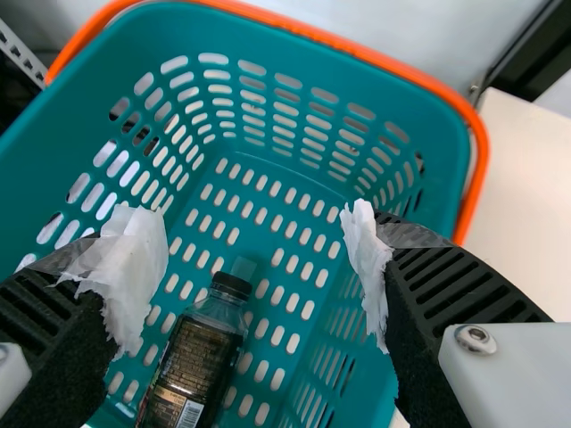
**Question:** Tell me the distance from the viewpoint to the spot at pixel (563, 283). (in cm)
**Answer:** 23.4 centimeters

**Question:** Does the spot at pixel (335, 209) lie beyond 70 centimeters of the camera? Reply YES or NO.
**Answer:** NO

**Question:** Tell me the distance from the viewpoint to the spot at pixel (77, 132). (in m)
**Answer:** 0.219 meters

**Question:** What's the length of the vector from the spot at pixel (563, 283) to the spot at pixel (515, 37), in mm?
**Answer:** 195 millimeters

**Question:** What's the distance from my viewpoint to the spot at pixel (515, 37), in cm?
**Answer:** 27.7 centimeters

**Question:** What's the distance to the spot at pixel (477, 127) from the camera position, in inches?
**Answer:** 7.9 inches

